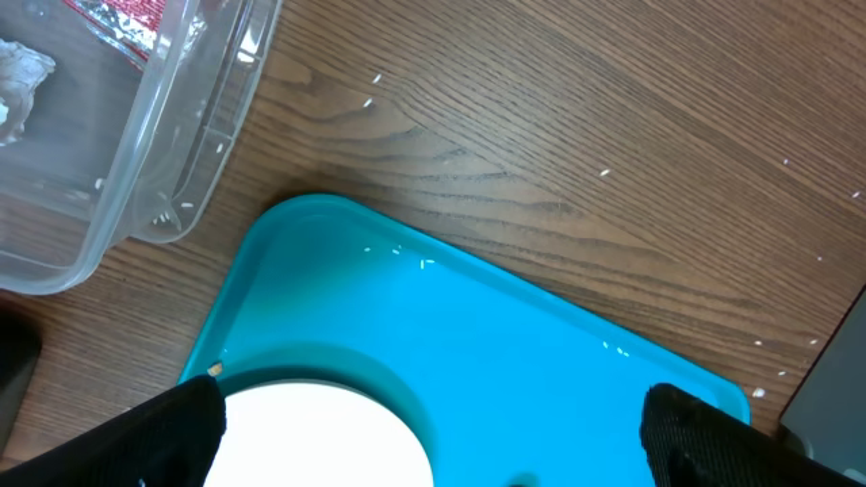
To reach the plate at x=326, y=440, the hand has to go left.
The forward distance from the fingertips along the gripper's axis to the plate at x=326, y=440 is 14 centimeters.
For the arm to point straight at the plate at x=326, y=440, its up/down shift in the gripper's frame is 17 centimeters down.
